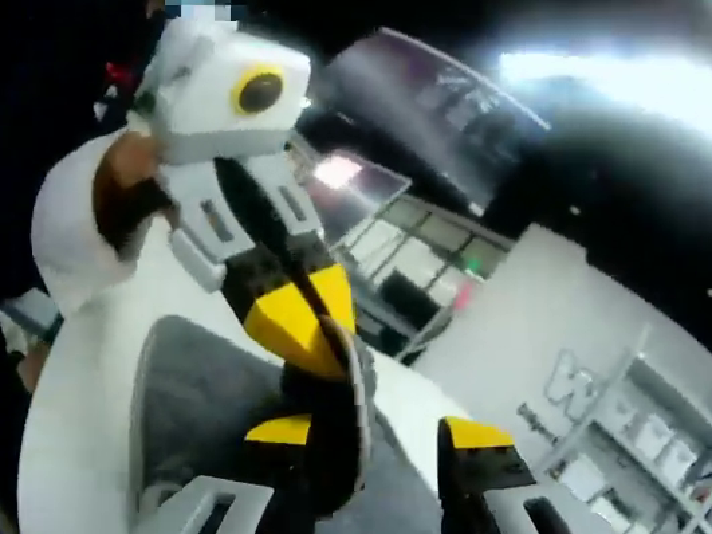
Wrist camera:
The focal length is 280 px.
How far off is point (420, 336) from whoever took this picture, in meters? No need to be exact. 2.8
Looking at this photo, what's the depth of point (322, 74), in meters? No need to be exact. 0.7
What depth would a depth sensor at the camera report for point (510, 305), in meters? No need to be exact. 2.6
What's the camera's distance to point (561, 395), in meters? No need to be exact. 1.9
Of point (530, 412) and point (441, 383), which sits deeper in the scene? point (441, 383)
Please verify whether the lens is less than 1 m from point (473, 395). nope
